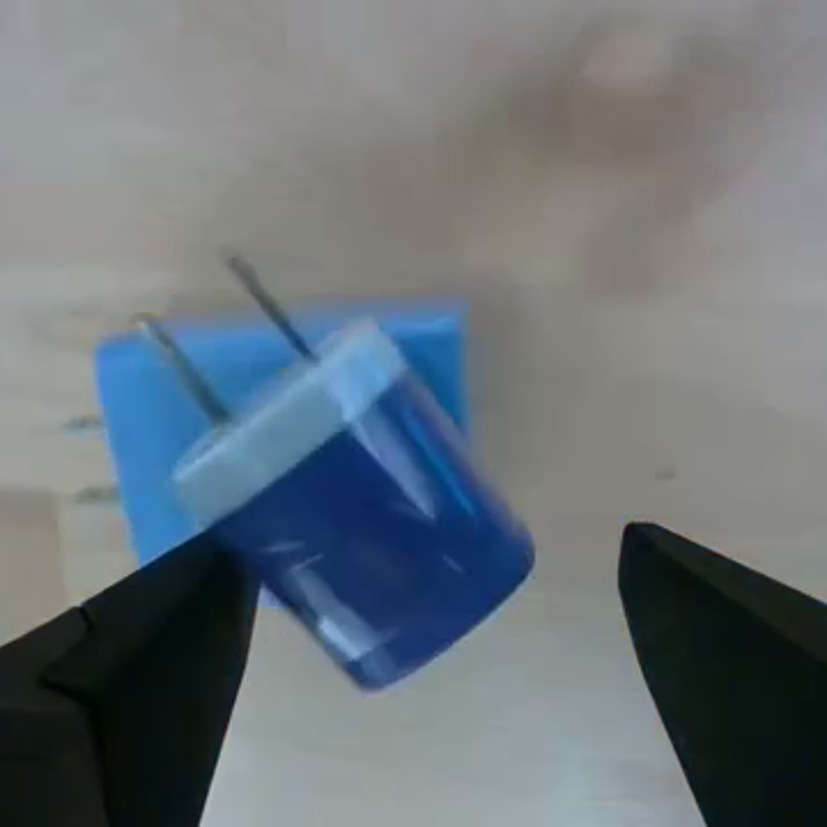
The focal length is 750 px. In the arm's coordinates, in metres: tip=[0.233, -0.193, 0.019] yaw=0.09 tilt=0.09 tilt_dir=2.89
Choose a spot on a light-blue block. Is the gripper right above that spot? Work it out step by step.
Light-blue block: at (240, 352)
Going straight down, the gripper lands at: (437, 463)
Gap right in the picture ≈ -0.034 m
Gap up in the picture ≈ 0.024 m
Picture right, in the arm's axes = (cos(yaw), sin(yaw)) = (cos(0.09), sin(0.09)) = (0.996, 0.090)
Picture up, in the arm's axes = (-sin(yaw), cos(yaw)) = (-0.090, 0.996)
Move = gap right × picture right + gap up × picture up = -0.034 × (0.996, 0.090) + 0.024 × (-0.090, 0.996) = (-0.036, 0.021) m
New position = tip + move = (0.233, -0.193) + (-0.036, 0.021) = (0.197, -0.172) m
Distance to move = √((-0.036)² + 0.021²) = 0.042 m
Lined up (within 0.02 m)? 0.042 ≥ 0.02, so no
